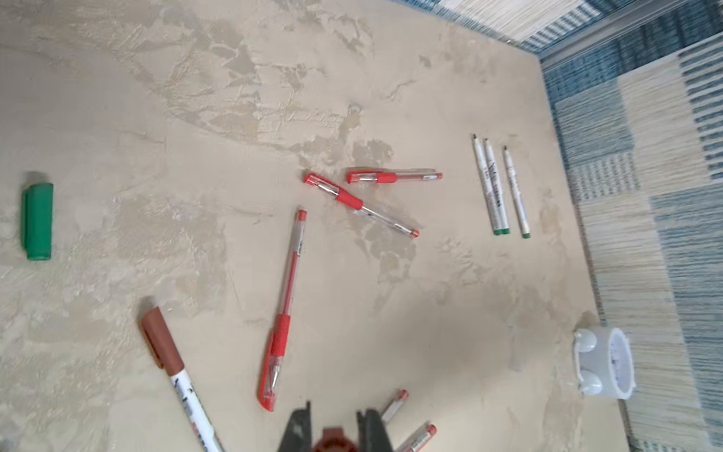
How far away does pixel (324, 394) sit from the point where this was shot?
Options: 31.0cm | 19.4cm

31.0cm

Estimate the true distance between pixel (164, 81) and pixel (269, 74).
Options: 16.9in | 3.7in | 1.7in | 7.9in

3.7in

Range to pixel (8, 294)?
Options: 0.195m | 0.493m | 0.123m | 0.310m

0.195m

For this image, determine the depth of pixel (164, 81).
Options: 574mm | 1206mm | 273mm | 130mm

273mm

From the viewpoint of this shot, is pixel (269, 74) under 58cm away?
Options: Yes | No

Yes

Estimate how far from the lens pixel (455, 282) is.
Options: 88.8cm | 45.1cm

45.1cm

